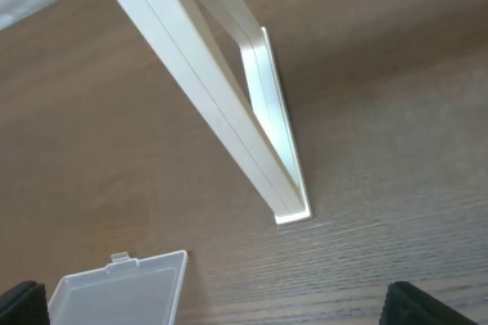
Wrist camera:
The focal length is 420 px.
From the lens, the stand at (229, 93) is about one hundred ninety-eight millimetres away.
The gripper's vertical error to the stand at (229, 93), expressed in its own frame, is seven millimetres up.
The lateral offset of the stand at (229, 93) from the gripper fingertips is five millimetres to the right.
